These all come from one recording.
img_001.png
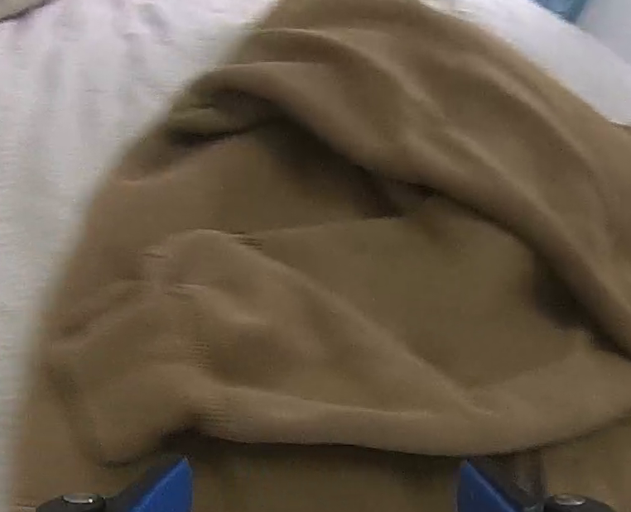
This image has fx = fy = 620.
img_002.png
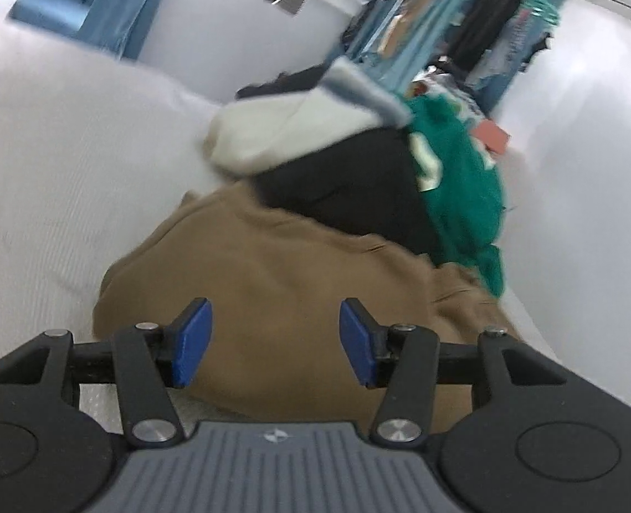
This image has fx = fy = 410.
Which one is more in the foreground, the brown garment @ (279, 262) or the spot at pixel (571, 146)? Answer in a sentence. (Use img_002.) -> The closer one is the brown garment @ (279, 262).
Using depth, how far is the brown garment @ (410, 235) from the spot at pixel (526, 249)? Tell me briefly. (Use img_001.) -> Somewhere around 69 millimetres.
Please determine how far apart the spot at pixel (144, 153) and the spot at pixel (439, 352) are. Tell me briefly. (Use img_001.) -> approx 206 millimetres
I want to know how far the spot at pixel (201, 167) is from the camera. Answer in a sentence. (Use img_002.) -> Its depth is about 608 millimetres.
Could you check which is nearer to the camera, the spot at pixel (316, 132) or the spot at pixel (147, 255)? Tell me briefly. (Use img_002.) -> Should be the spot at pixel (147, 255).
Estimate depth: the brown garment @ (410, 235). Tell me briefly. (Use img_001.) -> About 356 millimetres.
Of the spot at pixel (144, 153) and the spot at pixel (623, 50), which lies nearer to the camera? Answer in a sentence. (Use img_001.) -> The spot at pixel (144, 153) sits closer.
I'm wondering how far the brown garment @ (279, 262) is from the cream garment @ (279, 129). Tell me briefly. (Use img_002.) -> Roughly 257 millimetres.
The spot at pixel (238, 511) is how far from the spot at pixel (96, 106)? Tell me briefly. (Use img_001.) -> Around 302 millimetres, point to point.
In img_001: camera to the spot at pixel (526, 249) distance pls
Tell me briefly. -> 352 millimetres, roughly.
